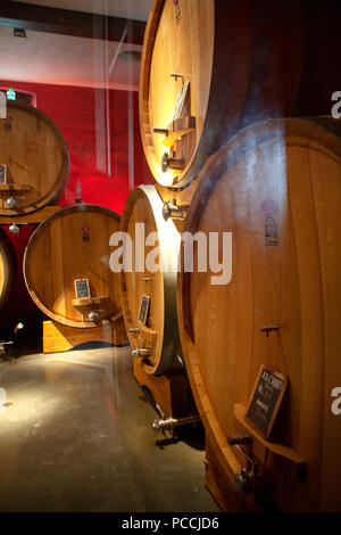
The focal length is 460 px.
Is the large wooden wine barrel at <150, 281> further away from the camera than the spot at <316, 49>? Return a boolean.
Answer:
True
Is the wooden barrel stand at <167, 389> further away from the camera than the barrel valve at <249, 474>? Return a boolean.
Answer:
True
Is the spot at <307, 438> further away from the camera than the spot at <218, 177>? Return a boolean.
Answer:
False
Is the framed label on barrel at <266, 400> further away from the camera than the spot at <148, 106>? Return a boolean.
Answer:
False
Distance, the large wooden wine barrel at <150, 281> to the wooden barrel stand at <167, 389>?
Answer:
0.80m.
